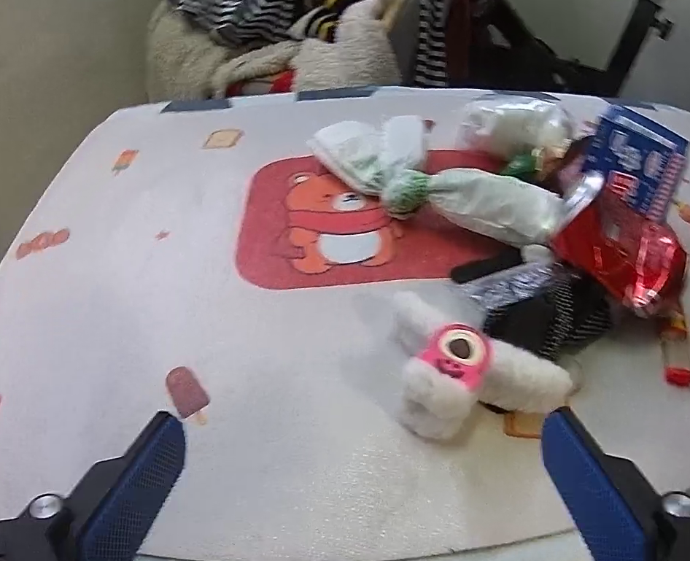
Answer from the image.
Operator: Next, the distance between the fluffy white plush toy at column 458, row 376 and the surface at column 500, row 423. I need it in inches. Roughly is fine. Spell it out.
Robot: Two inches
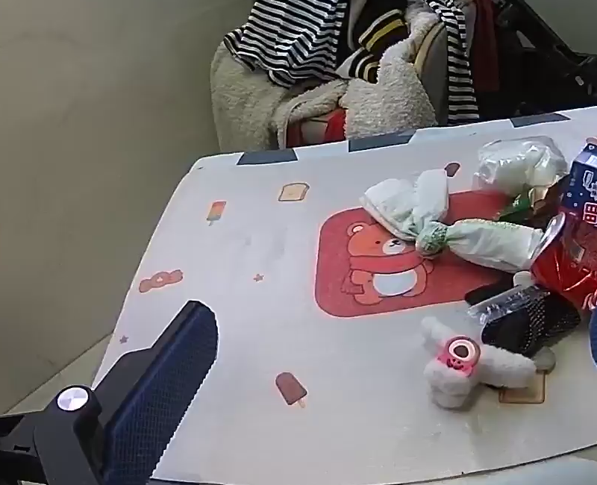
Operator: Next, the distance between the can at column 585, row 268 and the surface at column 365, row 354. I need it in inches. Roughly is fine. Spell it out.
Robot: Nine inches
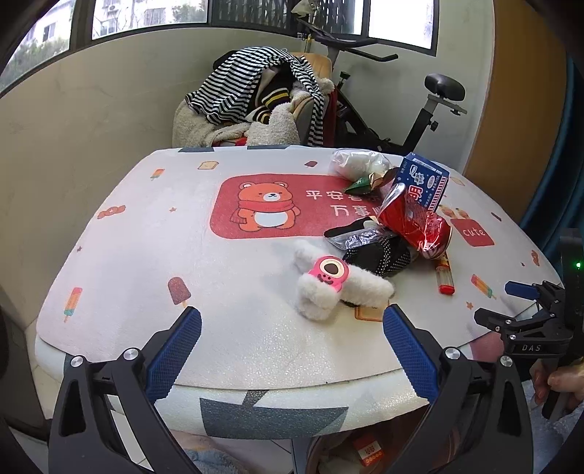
Operator: Next, the distance between the silver wrapper at column 350, row 239 and the exercise bike at column 418, row 129. I need it in inches. Roughly is fine. Spell it out.
Robot: Thirty-eight inches
